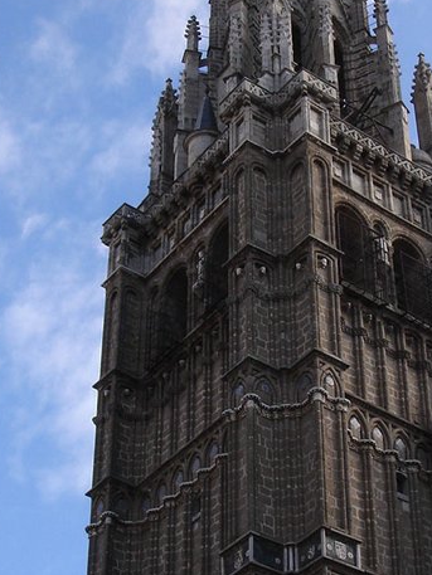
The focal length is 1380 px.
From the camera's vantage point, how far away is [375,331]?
46.1 metres

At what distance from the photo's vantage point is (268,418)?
41.6m

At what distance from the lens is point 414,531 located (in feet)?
137

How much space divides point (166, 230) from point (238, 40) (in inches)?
383

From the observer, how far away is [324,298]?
145ft

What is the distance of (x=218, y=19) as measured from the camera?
6639cm

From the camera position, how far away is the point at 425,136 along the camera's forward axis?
58.2 meters

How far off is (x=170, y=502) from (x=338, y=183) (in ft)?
43.8

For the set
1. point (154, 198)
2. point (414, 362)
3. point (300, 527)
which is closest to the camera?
point (300, 527)

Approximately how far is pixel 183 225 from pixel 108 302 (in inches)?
164

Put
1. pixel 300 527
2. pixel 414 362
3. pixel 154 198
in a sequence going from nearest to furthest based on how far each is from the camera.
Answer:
pixel 300 527 < pixel 414 362 < pixel 154 198

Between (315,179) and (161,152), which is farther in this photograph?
(161,152)

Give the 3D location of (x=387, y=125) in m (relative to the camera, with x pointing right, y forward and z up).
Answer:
(7.20, 58.11, 6.81)

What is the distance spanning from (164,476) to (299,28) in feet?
81.9

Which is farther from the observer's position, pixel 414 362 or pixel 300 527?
pixel 414 362

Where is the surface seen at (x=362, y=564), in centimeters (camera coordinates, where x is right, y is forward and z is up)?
(420, 3916, -797)

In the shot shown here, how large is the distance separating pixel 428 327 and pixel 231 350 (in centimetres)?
768

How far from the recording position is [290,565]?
3819 cm

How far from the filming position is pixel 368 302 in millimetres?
46533

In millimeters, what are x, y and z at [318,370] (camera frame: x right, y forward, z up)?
(3100, 41785, -2523)

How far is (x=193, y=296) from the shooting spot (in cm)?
4998

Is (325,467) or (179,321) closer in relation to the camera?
(325,467)

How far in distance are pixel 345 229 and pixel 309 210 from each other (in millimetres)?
4178
